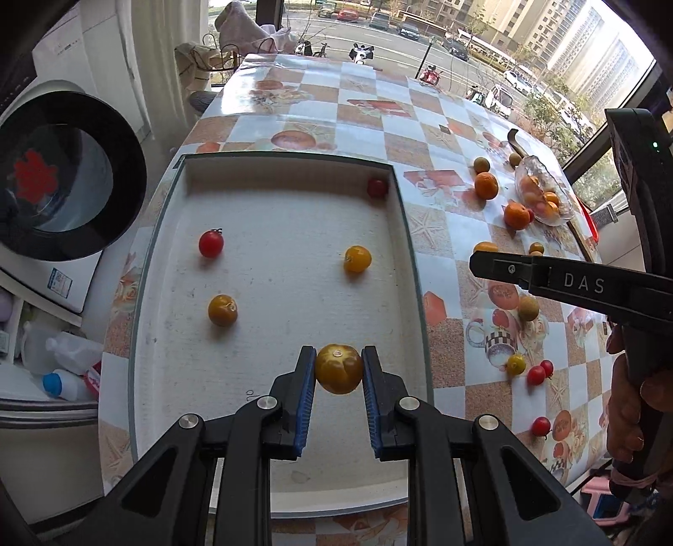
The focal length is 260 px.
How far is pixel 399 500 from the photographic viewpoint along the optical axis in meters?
0.131

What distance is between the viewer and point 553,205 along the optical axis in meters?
0.295

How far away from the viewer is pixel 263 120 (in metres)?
0.277

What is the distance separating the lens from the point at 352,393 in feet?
0.596

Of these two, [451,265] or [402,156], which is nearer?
[451,265]

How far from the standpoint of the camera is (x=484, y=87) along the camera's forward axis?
2226 millimetres

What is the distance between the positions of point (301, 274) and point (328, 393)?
0.312 feet

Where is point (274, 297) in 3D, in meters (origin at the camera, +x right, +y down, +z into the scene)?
(-0.050, 0.008, 0.196)

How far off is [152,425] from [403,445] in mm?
190

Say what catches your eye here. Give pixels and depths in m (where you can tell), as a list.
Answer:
- white tray [236,402]
- dark yellow tomato [338,368]: 0.107 m
- red tomato [211,243]: 0.187 m
- brownish tomato [222,311]: 0.167 m

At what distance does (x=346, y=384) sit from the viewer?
10.6cm

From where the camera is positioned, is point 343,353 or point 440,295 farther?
point 440,295

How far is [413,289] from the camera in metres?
0.196

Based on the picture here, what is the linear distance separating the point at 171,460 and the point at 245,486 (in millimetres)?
25

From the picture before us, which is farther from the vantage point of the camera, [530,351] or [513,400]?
[530,351]

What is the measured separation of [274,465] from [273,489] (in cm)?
2.1

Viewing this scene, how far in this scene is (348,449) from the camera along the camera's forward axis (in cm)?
16.6

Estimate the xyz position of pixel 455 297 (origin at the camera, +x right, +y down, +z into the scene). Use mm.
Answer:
(112, 10, 233)
